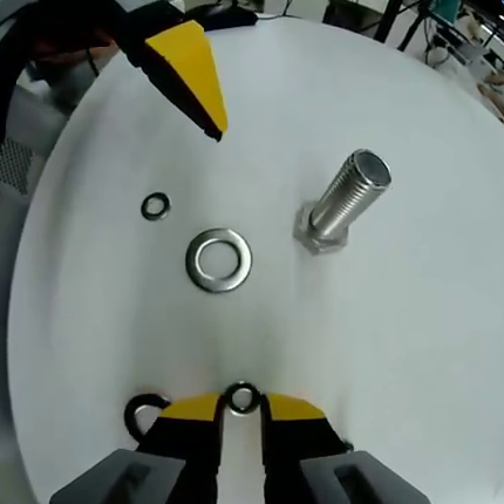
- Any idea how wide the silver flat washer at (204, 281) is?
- Looks like 36 millimeters.
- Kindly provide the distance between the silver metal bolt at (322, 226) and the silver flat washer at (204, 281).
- It comes to 68 millimeters.
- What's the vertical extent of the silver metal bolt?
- Its top is 67 millimeters up.
